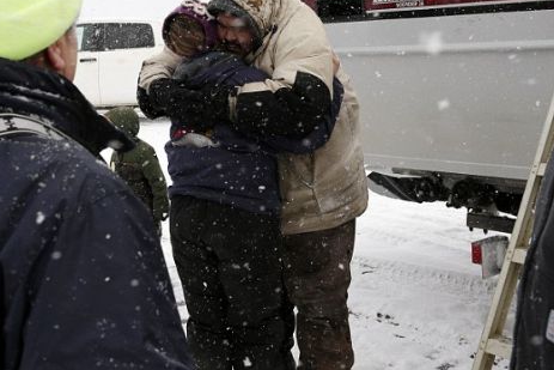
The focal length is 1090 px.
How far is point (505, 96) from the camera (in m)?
5.258
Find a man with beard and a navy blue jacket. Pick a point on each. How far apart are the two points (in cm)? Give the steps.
Man with beard: at (300, 176), depth: about 442.7 cm
Navy blue jacket: at (233, 147), depth: about 419.8 cm
Offset across the image: about 28.9 cm
Depth offset = 442.7 - 419.8 = 22.9 cm
Total distance = sqrt(offset across the image^2 + depth offset^2) = sqrt(28.9^2 + 22.9^2) = 36.9 cm
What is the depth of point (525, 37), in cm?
514.8
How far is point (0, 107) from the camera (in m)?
2.501
